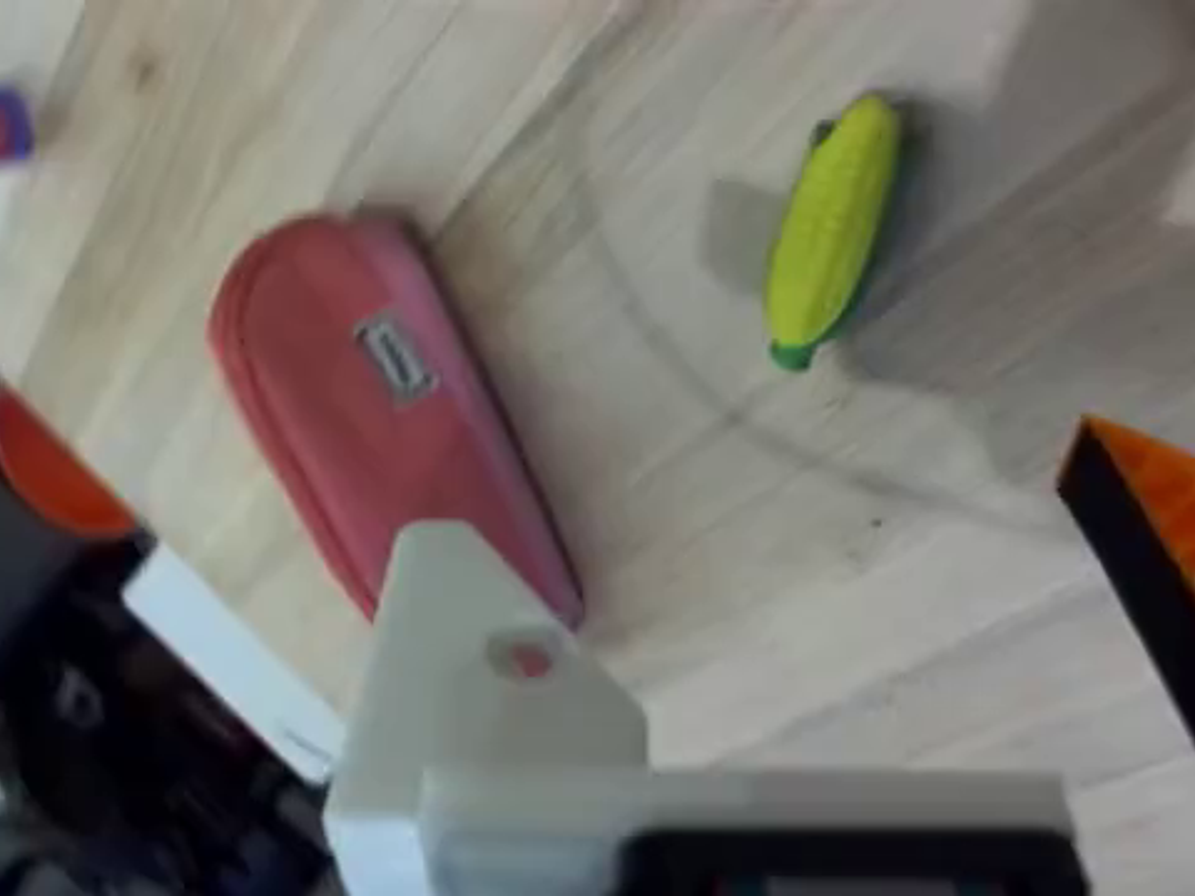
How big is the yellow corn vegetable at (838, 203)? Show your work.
Actual size ≈ 9.4 cm
Edge pixels: (784, 367), (875, 96)
Size in pixels = √((875 - 784)² + (367 - 96)²) = 286 px
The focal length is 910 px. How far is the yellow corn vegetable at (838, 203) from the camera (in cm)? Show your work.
Distance from the camera = focal length · actual size / size in pixels = 910 · 9.4 / 286 = 29.9 cm
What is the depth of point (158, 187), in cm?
45.8
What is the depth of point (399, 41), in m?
0.38
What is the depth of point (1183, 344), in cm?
30.5
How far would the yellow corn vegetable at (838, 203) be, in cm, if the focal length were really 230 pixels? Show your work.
Distance from the camera = focal length · actual size / size in pixels = 230 · 9.4 / 286 = 7.6 cm
